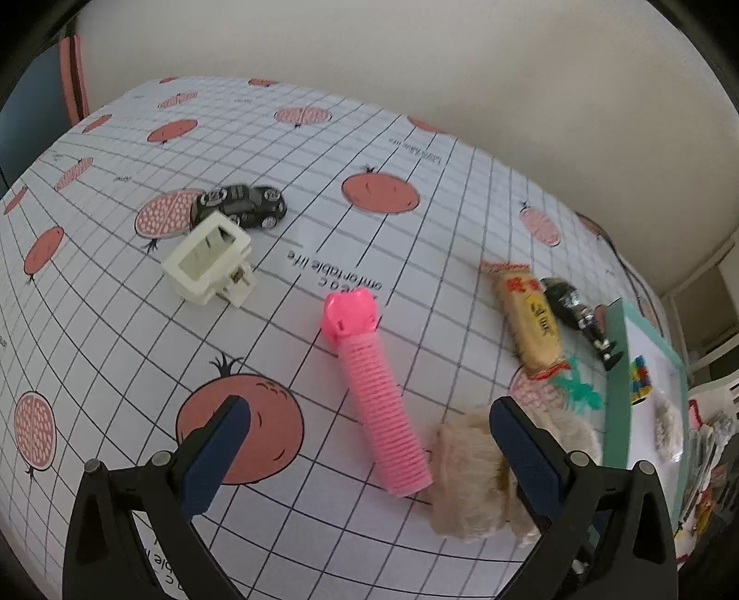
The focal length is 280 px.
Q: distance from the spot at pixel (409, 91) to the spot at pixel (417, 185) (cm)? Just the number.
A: 27.6
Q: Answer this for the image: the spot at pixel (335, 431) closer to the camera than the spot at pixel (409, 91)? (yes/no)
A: Yes.
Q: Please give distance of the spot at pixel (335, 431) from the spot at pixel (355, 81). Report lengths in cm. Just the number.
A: 53.1
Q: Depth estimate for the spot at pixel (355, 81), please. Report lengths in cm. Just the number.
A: 37.5
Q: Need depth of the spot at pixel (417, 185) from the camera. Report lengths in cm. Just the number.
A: 25.5
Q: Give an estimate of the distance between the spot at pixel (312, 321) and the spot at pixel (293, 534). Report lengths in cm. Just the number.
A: 12.3
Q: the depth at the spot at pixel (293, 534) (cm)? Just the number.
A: 11.1
